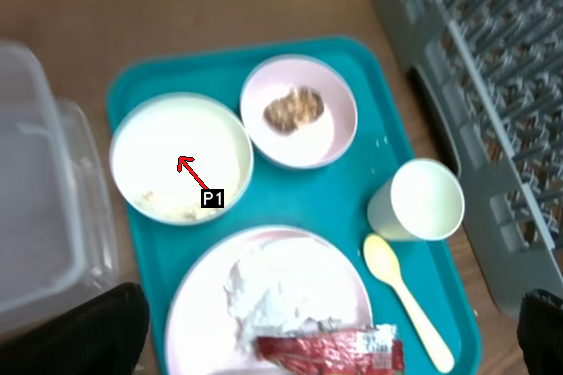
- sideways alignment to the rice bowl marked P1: left: 5.9 in
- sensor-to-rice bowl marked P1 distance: 15.0 in
